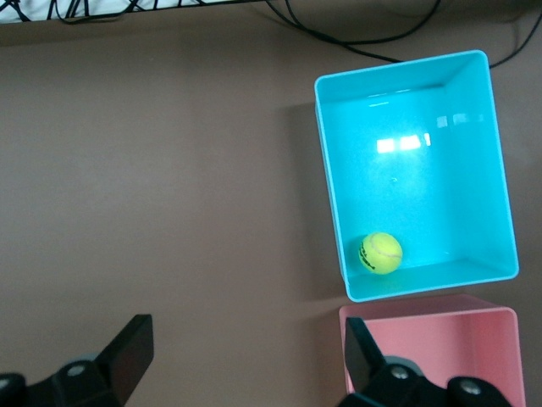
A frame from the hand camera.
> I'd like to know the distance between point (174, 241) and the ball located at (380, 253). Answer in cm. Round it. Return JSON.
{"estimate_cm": 34}
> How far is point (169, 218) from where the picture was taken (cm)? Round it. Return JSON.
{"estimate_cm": 57}
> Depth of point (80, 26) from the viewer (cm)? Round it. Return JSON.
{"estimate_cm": 57}
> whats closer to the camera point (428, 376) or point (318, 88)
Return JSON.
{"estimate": "point (318, 88)"}
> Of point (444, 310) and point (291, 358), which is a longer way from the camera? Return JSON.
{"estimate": "point (291, 358)"}
